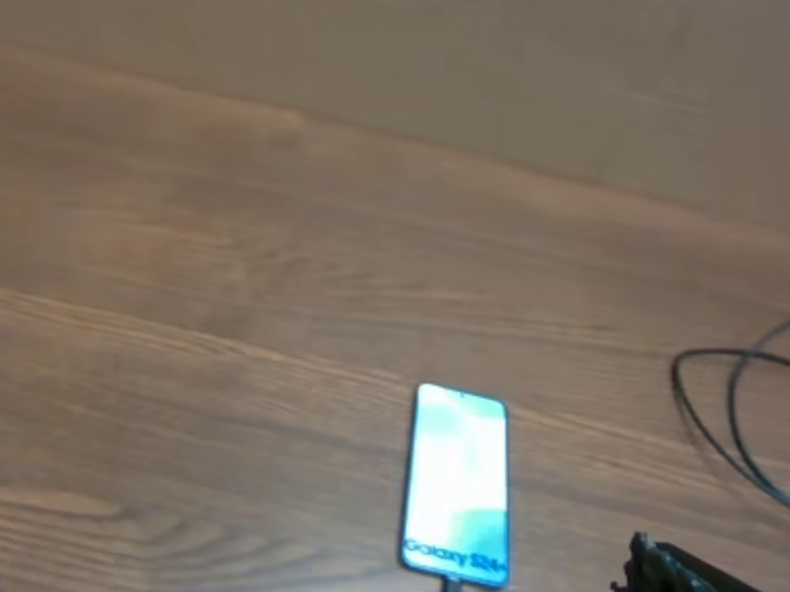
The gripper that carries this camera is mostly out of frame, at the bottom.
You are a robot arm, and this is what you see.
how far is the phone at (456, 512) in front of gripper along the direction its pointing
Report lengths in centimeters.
30.0
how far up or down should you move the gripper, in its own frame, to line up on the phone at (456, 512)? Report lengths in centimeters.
down by 25.2
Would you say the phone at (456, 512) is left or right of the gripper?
right
